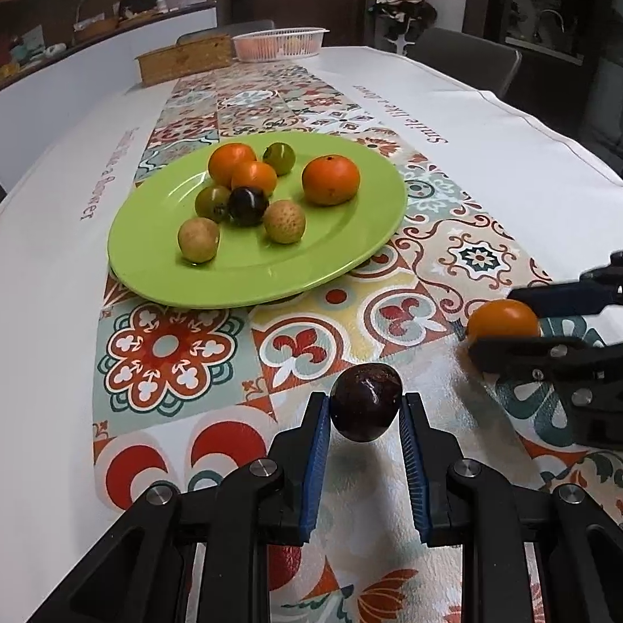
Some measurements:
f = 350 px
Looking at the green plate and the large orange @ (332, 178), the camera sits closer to the green plate.
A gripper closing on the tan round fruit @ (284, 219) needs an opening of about 26 mm.
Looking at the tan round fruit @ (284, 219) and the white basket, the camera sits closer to the tan round fruit.
